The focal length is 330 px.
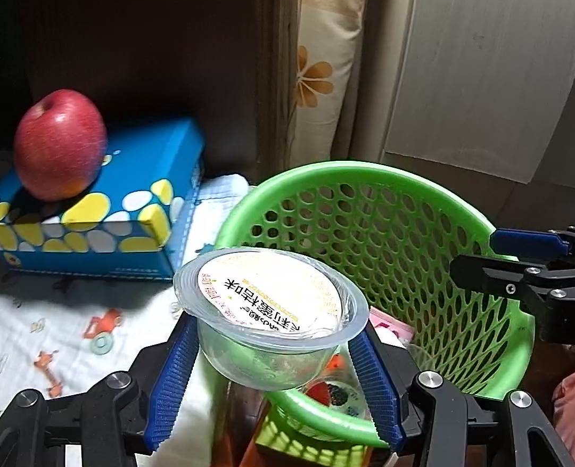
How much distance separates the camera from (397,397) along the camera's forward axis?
0.244 ft

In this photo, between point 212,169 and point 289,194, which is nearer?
point 289,194

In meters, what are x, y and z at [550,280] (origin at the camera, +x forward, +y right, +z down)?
(0.104, 0.111, 0.019)

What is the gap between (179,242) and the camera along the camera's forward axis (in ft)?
0.912

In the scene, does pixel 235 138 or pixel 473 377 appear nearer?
pixel 473 377

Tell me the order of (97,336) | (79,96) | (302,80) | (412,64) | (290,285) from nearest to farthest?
(290,285), (79,96), (97,336), (412,64), (302,80)

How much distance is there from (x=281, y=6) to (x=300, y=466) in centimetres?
57.1

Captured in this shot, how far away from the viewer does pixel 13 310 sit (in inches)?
9.49

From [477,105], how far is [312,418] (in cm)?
56.9

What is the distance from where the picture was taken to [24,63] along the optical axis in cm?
26.0

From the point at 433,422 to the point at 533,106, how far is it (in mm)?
649

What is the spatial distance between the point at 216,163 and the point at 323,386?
280 mm

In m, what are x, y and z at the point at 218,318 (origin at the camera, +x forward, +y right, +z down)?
(0.098, -0.021, 0.026)

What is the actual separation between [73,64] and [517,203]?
34.60 inches

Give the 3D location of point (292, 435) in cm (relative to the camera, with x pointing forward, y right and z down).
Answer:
(35.2, 0.9, 25.0)

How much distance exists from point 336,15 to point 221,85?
1.105 feet

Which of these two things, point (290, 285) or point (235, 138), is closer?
point (290, 285)

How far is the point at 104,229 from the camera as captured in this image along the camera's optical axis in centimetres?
21.3

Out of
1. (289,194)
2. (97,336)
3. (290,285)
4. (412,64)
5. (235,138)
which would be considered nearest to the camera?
(290,285)

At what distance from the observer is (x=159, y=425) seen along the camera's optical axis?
67 mm

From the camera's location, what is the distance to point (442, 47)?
1.405 feet

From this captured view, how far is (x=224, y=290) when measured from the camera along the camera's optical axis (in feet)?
0.349

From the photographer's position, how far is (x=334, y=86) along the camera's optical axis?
587mm
